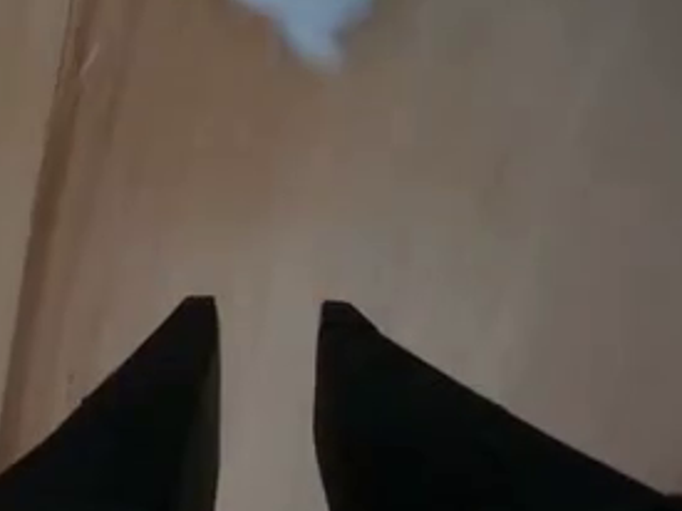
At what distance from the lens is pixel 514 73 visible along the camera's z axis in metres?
0.144

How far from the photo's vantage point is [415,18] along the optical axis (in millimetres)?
138

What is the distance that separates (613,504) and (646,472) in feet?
0.412

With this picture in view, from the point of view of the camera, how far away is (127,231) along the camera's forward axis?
143mm

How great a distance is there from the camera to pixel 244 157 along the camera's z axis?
14.2 centimetres

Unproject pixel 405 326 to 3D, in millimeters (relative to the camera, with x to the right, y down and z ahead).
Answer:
(11, 13, 158)

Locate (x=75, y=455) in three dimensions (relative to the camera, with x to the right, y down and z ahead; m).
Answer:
(-0.021, 0.016, 0.062)

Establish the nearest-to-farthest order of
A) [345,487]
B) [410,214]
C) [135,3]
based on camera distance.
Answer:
[345,487] < [135,3] < [410,214]

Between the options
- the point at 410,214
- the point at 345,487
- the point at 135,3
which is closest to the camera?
the point at 345,487

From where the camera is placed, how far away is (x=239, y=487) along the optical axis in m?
0.165

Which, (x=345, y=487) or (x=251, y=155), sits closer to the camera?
(x=345, y=487)

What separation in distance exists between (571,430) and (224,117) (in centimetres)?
9.3

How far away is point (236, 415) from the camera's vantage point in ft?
0.523

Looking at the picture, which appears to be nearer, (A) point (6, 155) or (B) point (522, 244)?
(A) point (6, 155)

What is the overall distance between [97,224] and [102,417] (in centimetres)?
7.9

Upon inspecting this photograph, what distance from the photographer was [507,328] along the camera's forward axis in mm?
161

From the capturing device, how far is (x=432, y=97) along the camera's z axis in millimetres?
143

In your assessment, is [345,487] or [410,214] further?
[410,214]

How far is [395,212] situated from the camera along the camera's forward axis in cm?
15.0

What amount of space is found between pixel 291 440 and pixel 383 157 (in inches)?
2.34

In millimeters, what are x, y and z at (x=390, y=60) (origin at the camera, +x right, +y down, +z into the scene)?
(8, -34, 140)

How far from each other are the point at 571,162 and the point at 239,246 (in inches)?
2.41

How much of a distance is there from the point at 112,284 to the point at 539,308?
0.080 metres
